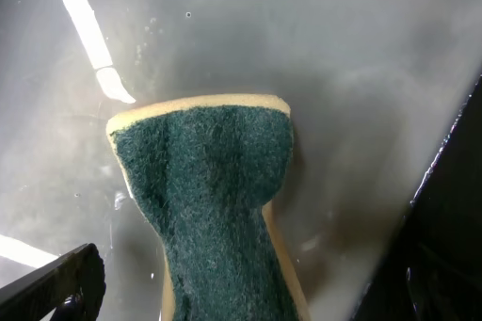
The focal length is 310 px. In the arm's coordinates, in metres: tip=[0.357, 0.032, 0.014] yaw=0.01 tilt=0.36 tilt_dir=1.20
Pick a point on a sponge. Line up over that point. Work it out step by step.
Sponge: pixel (203, 146)
Spot straight below the gripper: (252, 260)
Error right in the picture ≈ -0.015 m
Error up in the picture ≈ 0.035 m
Picture right, in the arm's axes = (cos(yaw), sin(yaw)) = (cos(0.01), sin(0.01)) = (1.000, 0.010)
Picture up, in the arm's axes = (-sin(yaw), cos(yaw)) = (-0.010, 1.000)
Move = error right · picture right + error up · picture up = -0.015 · (1.000, 0.010) + 0.035 · (-0.010, 1.000) = (-0.015, 0.035) m
Target = tip + move = (0.357, 0.032) + (-0.015, 0.035) = (0.342, 0.067) m
Length of the move = √((-0.015)² + 0.035²) = 0.038 m
Lined up before the move (within 0.02 m)? 0.038 ≥ 0.02, so no
